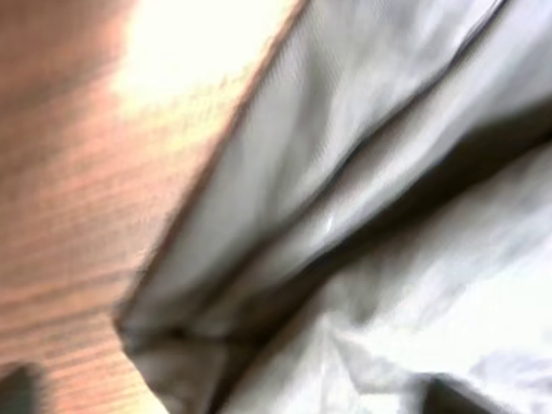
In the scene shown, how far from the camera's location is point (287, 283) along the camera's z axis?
0.156 meters

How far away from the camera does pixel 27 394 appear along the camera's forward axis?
8.8 cm

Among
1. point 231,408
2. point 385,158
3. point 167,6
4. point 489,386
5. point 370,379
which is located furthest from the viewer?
point 489,386

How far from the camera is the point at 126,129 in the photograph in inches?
4.75

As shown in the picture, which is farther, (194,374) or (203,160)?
(194,374)

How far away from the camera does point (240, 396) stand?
0.543 feet

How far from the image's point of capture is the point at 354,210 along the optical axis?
150 millimetres

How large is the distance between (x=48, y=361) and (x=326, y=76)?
0.119 metres

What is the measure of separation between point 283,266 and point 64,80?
8.3cm

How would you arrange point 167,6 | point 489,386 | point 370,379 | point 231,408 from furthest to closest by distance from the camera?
point 489,386
point 370,379
point 231,408
point 167,6

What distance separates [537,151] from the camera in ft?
0.545

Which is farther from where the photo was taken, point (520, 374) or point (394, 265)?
point (520, 374)

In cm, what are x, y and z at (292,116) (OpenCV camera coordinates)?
(0.4, -2.5, 13.5)

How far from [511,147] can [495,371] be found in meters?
0.110

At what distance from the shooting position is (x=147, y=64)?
11.6 centimetres

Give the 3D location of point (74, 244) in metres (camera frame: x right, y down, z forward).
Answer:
(-0.056, 0.010, 0.129)

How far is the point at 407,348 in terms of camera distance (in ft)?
0.626

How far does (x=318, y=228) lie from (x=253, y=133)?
0.037m

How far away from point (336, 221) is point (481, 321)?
0.297 ft

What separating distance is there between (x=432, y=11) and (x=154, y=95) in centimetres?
7.8

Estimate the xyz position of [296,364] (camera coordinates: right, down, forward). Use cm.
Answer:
(0.7, 5.5, 16.7)

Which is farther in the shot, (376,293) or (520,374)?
(520,374)

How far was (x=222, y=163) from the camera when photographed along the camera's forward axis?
0.134 metres
